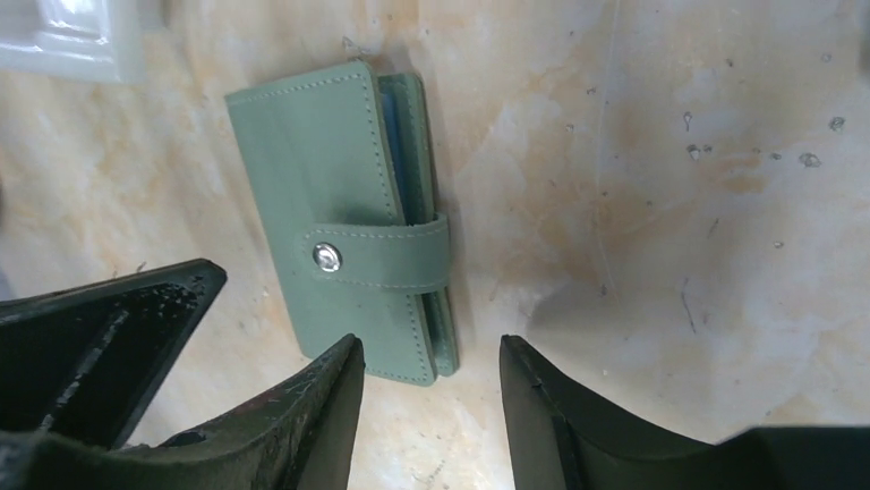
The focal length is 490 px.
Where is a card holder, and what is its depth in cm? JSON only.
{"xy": [327, 124], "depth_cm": 14.5}
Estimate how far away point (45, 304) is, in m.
0.164
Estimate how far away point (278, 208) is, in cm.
17.6
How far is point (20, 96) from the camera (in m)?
0.326
